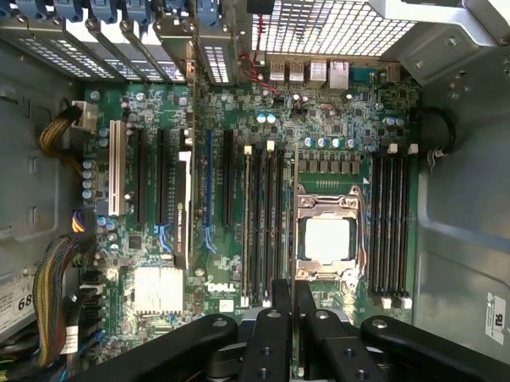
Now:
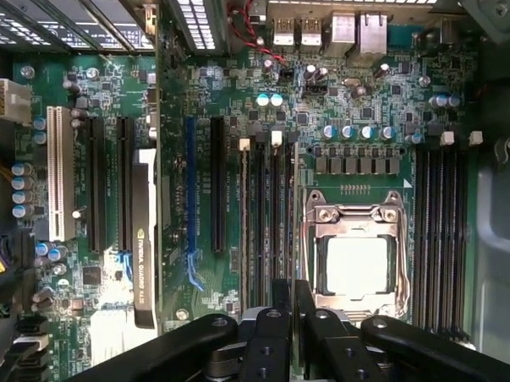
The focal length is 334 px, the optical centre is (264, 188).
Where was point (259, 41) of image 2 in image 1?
[259, 77]
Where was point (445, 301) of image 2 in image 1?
[392, 268]
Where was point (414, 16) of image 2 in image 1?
[368, 62]
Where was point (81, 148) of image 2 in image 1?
[130, 150]
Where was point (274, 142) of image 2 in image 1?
[269, 148]
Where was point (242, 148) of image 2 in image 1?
[246, 152]
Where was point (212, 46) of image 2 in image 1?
[226, 80]
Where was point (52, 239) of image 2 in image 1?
[110, 214]
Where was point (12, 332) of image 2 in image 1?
[79, 280]
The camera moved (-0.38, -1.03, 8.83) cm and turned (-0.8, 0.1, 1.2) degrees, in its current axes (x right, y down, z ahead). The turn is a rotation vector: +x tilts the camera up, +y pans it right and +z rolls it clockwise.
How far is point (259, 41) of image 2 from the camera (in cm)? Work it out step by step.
In image 1: (259, 77)
Lens distortion: small
With the camera's turn undone = (259, 77) rotated by (0.8, -0.1, -1.2) degrees = (256, 72)
Shift in y = 72 - 41 = 31 px
Pixels from centre = 72 - 188 = -116 px
Depth = (focal length · move down - pixels from centre · move ahead) / shift = (334 · (-1.03) - (-116) · 8.83) / 31 = (-344.02 - (-1024.28)) / 31 = 680.26 / 31 = 21.9 cm
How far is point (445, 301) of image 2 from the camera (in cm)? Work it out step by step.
In image 1: (392, 268)
Lens distortion: small
With the camera's turn undone = (392, 268) rotated by (0.8, -0.1, -1.2) degrees = (393, 260)
Shift in x = 393 - 445 = -52 px
Pixels from centre = 393 - 264 = 129 px
Depth = (focal length · move right - pixels from centre · move ahead) / shift = (334 · (-0.38) - 129 · 8.83) / (-52) = (-126.92 - 1139.07) / (-52) = -1265.99 / (-52) = 24.3 cm
